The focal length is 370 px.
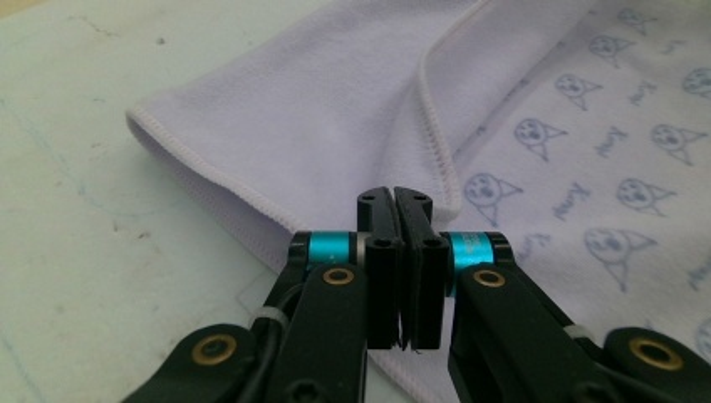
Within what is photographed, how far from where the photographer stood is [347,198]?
0.173 meters

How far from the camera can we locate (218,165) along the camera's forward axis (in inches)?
6.55

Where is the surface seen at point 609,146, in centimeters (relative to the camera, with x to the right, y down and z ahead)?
(14.2, -3.1, 20.2)

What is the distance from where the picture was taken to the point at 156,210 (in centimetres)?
17.2

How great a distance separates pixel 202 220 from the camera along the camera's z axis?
0.170 meters

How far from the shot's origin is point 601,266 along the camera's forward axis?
0.543 feet

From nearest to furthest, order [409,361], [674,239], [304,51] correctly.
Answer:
[409,361] < [674,239] < [304,51]

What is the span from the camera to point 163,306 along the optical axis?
0.490 ft

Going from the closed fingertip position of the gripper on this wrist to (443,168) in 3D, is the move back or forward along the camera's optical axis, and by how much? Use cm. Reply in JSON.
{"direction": "forward", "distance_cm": 4.7}

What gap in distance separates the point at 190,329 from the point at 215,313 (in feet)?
0.036

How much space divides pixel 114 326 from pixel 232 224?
2.38 inches

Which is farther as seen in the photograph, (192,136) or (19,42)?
(19,42)

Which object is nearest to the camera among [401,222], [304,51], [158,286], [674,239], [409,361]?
[401,222]

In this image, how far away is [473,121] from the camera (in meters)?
0.200

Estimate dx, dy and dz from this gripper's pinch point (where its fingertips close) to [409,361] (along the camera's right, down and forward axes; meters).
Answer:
(0.009, 0.049, 0.014)

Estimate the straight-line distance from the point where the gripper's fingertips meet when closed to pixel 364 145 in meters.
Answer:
0.084

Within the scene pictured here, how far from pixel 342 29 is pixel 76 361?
0.214m

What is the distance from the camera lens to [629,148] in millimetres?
203

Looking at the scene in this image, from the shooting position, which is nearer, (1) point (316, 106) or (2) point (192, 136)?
(2) point (192, 136)

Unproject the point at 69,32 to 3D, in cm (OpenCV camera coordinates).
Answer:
(-18.9, -11.2, 23.9)

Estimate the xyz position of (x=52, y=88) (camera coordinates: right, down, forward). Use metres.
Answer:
(-0.177, -0.066, 0.211)

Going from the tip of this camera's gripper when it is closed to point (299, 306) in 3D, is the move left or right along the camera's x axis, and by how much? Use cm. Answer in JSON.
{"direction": "left", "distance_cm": 1.9}

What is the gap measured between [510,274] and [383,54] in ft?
0.581

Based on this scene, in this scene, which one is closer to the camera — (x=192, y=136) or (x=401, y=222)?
(x=401, y=222)

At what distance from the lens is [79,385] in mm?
133

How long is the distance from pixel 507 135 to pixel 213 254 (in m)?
0.165

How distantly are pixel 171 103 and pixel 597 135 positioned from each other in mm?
231
